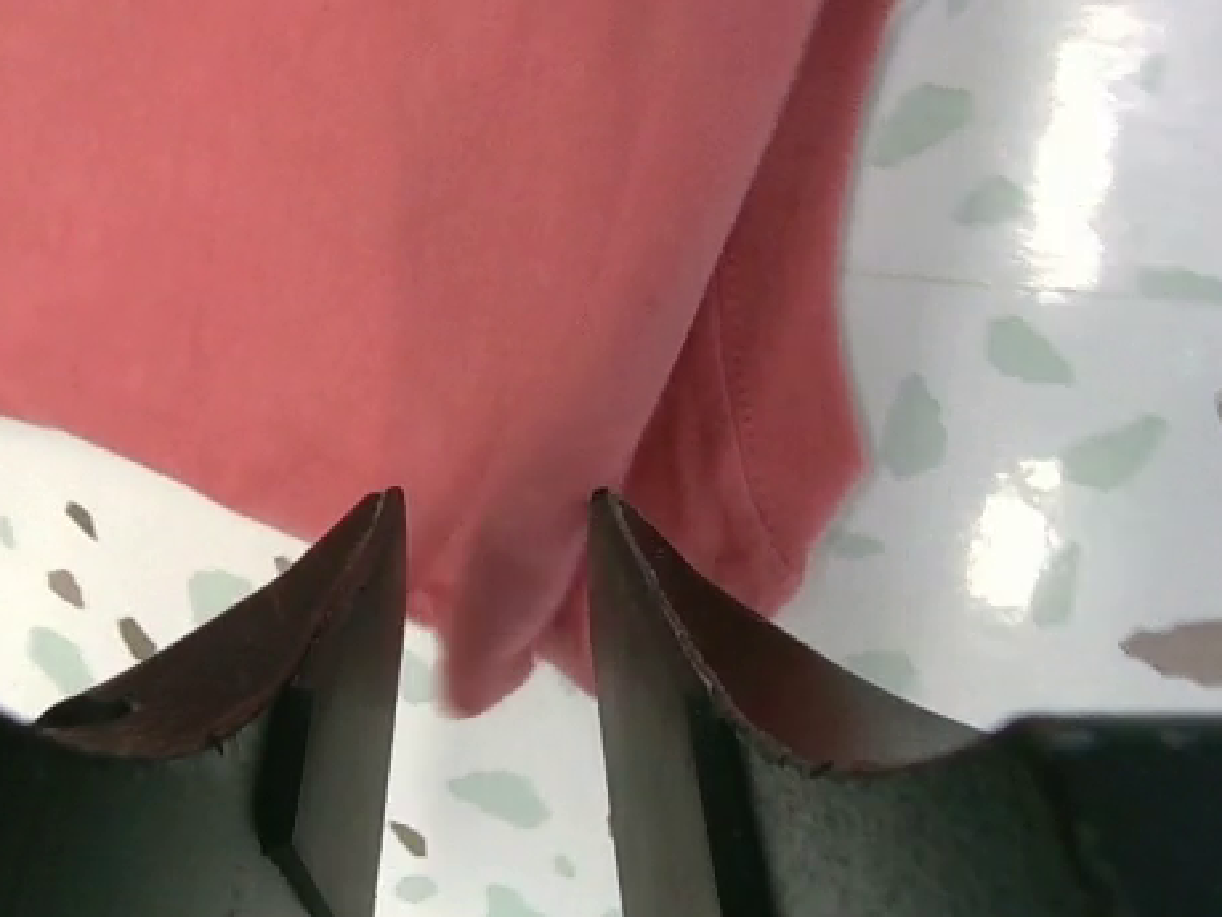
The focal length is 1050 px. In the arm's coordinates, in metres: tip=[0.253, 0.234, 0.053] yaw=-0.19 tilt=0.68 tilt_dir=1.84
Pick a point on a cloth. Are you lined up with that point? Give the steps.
Cloth: pixel (301, 123)
Going straight down, the gripper lands at: (548, 461)
Gap right in the image: about -0.050 m
Gap up in the image: about 0.055 m
Image right, in the arm's axes = (cos(yaw), sin(yaw)) = (cos(-0.19), sin(-0.19)) = (0.982, -0.189)
Image up, in the arm's axes = (-sin(yaw), cos(yaw)) = (0.189, 0.982)
Move = gap right * image right + gap up * image up = -0.050 * (0.982, -0.189) + 0.055 * (0.189, 0.982) = (-0.039, 0.063) m
Target = tip + move = (0.253, 0.234) + (-0.039, 0.063) = (0.214, 0.297) m
Distance to move = sqrt((-0.039)^2 + 0.063^2) = 0.074 m
Lined up (within 0.02 m)? 0.074 >= 0.02, so no
